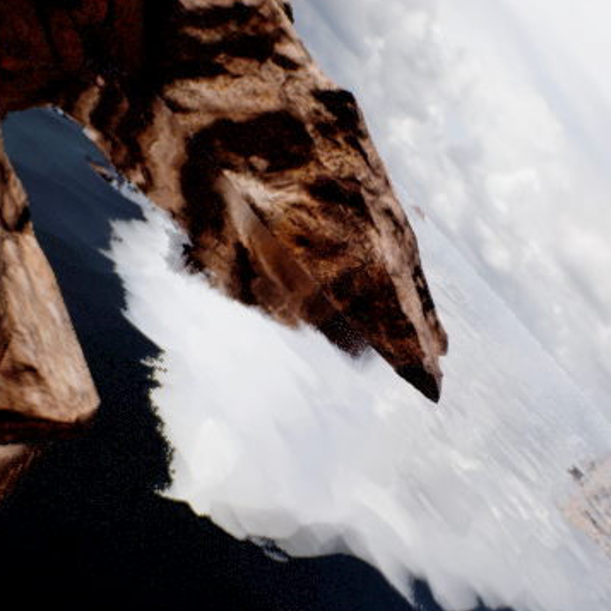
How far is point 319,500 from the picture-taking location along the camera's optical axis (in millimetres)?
17059

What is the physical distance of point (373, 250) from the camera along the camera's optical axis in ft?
120

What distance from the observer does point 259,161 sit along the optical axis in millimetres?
38727

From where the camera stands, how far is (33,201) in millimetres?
18094

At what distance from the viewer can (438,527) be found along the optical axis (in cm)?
2224

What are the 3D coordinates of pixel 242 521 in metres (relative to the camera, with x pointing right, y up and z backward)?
(-1.55, -5.55, -13.75)

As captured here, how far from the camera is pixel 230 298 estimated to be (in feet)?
78.0

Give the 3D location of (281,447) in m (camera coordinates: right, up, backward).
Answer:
(-0.69, -4.74, -17.84)

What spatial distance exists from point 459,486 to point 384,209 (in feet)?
65.4

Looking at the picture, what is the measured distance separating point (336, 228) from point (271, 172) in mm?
5937

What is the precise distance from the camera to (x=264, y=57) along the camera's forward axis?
4068cm

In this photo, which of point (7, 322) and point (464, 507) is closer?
point (7, 322)

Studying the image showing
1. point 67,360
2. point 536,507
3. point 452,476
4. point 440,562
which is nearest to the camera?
point 67,360

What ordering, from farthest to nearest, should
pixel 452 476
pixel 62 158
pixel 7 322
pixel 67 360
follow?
pixel 452 476 → pixel 62 158 → pixel 67 360 → pixel 7 322

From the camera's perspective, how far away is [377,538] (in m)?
17.9

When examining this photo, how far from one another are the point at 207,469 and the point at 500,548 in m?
18.8

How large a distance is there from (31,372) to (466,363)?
5626 centimetres

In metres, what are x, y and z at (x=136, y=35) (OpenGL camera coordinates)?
(-10.47, 17.03, -38.43)

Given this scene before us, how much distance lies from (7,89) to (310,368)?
15.7m

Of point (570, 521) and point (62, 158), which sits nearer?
point (62, 158)

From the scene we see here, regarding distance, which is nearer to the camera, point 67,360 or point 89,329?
point 67,360

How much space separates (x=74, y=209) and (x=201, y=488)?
431 inches

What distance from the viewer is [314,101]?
1556 inches
